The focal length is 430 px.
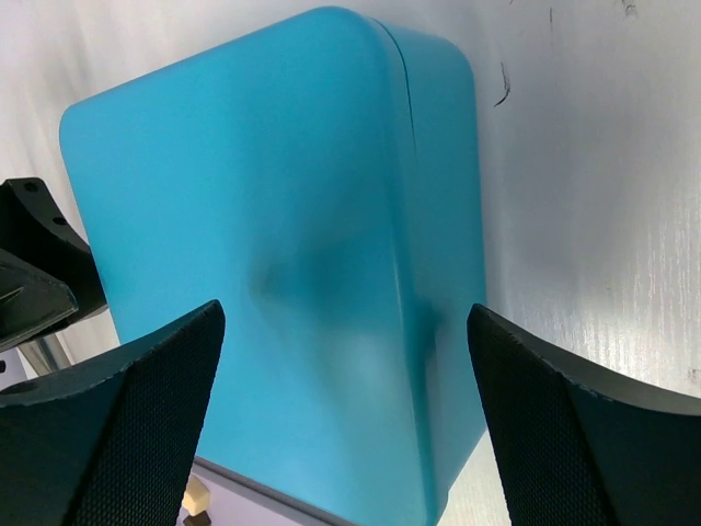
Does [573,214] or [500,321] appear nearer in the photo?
[500,321]

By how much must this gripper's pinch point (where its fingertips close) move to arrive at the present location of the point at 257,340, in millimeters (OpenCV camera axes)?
(-35, 13, 21)

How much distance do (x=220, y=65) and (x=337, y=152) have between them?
0.053 metres

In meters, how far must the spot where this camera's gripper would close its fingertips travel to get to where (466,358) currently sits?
0.053

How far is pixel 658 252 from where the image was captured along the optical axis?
143 mm

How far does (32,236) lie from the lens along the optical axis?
0.266 metres

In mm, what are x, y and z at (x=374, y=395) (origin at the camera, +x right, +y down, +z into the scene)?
(8, 45, 147)

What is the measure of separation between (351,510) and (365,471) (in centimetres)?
2.4

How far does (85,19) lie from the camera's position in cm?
30.6

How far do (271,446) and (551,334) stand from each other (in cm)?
12.7

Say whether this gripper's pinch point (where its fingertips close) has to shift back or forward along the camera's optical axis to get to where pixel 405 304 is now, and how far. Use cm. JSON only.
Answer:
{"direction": "back", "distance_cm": 1.8}

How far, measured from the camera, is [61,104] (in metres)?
0.364

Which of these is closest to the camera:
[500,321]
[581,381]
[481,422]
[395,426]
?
[581,381]

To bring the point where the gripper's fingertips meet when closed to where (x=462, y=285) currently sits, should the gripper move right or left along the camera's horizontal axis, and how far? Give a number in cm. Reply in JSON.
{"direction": "right", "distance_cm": 4.4}

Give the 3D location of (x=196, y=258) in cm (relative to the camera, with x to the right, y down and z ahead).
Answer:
(-6.4, -0.2, 17.7)

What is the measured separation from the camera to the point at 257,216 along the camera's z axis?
15.2 cm

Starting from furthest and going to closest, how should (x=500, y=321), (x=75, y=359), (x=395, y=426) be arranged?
(x=75, y=359)
(x=395, y=426)
(x=500, y=321)

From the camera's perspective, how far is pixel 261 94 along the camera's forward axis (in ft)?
0.448

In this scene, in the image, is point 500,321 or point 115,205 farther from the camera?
point 115,205

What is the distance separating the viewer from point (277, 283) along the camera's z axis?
0.510 ft

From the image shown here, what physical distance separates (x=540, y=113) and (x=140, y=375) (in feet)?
0.491

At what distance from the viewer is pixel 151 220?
187mm

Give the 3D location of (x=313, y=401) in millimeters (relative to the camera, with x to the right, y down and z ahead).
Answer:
(-15, 53, 163)

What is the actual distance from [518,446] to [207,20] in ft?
0.832

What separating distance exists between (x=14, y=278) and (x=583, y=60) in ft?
0.908

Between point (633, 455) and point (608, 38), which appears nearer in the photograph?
point (633, 455)

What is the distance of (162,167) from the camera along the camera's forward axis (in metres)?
0.173
